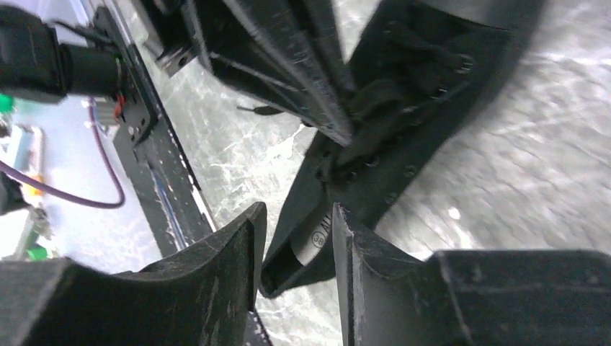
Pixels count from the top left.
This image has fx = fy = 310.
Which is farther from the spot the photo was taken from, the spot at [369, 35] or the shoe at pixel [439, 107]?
The farther one is the spot at [369, 35].

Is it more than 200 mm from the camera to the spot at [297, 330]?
Yes

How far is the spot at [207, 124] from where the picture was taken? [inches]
Looks like 13.2 in.

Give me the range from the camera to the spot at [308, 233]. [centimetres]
20.9 cm, roughly.

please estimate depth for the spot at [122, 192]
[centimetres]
Maybe 43.9 cm.

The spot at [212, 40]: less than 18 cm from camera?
Yes

